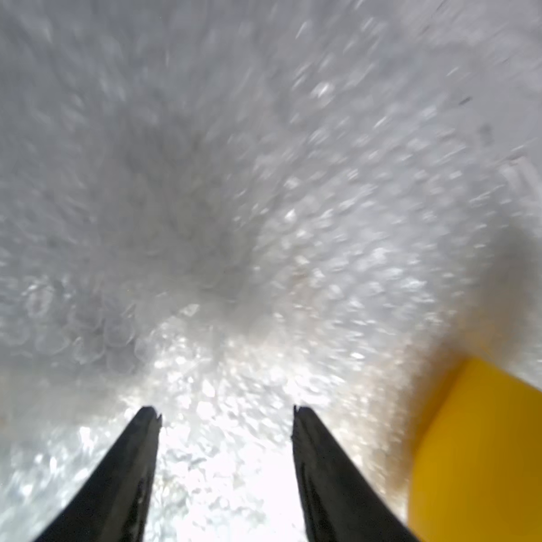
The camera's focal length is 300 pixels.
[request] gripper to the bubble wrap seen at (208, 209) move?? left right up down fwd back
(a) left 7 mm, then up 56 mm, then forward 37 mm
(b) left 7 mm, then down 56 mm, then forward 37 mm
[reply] (a)
